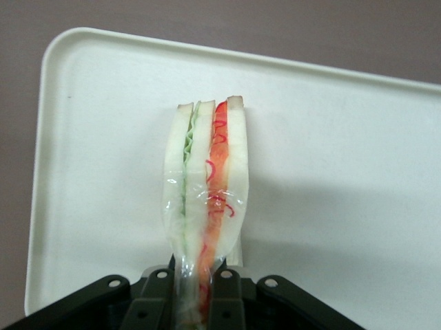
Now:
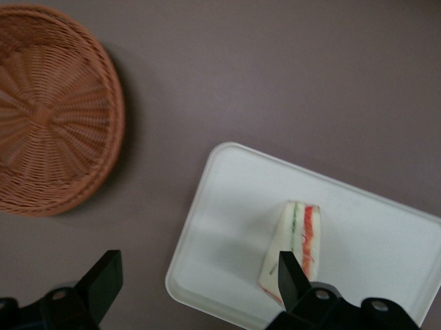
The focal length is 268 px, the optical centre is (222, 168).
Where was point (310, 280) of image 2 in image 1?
on the gripper
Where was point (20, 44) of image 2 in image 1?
out of view
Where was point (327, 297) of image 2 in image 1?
on the gripper
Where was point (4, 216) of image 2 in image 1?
out of view
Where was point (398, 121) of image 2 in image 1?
out of view
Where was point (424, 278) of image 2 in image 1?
out of view
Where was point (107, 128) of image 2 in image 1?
out of view
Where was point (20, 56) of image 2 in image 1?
out of view
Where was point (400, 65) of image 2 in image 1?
out of view
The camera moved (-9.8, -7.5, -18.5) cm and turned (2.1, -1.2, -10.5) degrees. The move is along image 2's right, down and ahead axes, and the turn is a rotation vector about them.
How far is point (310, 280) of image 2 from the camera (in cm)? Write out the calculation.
Match in image 1: it moves with the camera, so can't triangulate
Estimated depth ≈ 34.2 cm
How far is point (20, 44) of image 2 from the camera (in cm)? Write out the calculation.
Match in image 1: out of view, so can't triangulate
Estimated depth ≈ 40.0 cm
